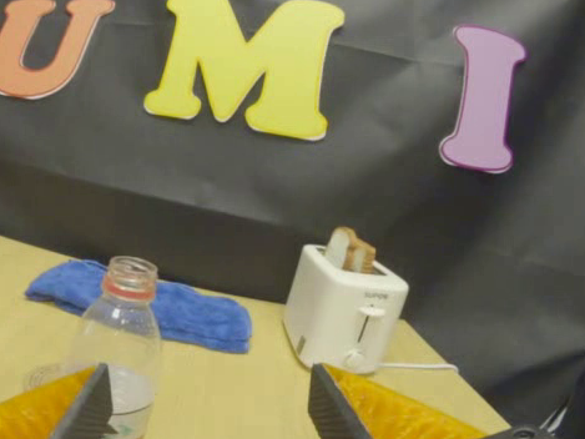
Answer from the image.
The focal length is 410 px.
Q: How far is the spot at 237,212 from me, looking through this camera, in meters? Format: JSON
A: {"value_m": 0.719}
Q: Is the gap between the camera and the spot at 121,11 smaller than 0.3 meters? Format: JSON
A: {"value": false}
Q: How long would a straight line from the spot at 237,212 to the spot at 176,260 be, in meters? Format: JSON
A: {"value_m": 0.169}
